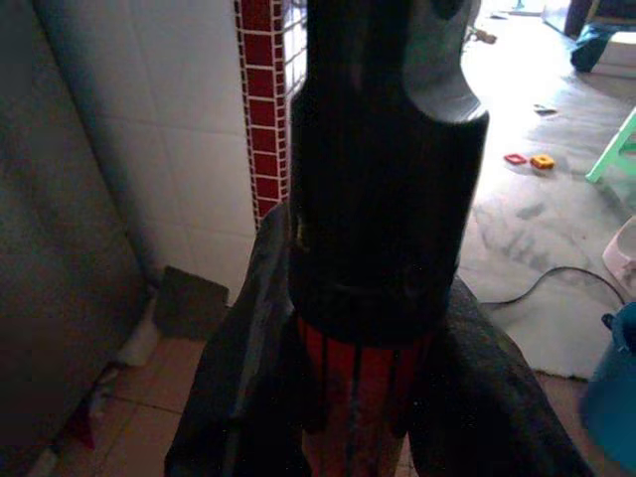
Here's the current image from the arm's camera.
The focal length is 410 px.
Looking through the camera, the red handle seen at <358, 398> is about 63 mm away.
Looking through the camera, pixel <452, 362> is about 61 mm away.
Looking through the camera, pixel <277, 311> is about 65 mm away.
Looking through the camera, pixel <218, 239> is about 900 mm away.
Looking through the camera, pixel <327, 369> is about 62 mm away.
Looking through the camera, pixel <525, 234> is about 1309 mm away.
